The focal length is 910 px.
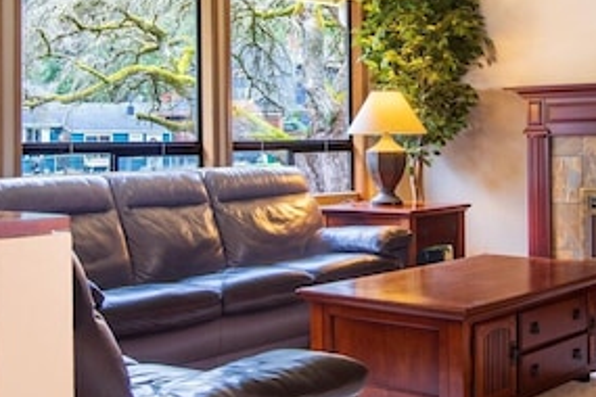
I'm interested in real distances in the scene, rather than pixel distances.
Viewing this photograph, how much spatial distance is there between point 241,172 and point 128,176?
723mm

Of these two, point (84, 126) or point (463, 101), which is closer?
point (84, 126)

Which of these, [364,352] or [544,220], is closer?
[364,352]

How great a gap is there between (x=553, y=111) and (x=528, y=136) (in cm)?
26

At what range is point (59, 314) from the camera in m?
1.65

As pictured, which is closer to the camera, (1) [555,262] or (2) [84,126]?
(1) [555,262]

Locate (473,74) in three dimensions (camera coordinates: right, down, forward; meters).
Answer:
(1.30, -0.92, 6.64)

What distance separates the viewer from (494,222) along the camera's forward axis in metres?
6.58

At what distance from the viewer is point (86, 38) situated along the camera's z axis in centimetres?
533

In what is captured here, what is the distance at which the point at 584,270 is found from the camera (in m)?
3.90

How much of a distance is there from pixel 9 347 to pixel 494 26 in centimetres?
545

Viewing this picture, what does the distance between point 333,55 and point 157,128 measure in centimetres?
168

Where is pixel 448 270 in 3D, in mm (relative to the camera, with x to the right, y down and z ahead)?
(671, 321, 4035)

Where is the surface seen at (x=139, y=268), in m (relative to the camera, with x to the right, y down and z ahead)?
(-0.72, 0.32, 4.39)

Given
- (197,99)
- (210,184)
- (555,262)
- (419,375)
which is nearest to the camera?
(419,375)

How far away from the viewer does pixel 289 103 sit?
6407mm

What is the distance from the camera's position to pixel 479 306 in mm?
3179

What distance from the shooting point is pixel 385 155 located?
18.5 ft

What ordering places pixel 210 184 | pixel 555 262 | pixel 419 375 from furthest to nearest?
1. pixel 210 184
2. pixel 555 262
3. pixel 419 375

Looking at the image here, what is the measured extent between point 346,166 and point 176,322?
3112 mm

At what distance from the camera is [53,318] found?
5.38 ft

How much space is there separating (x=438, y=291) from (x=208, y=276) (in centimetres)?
135

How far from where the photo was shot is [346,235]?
498cm
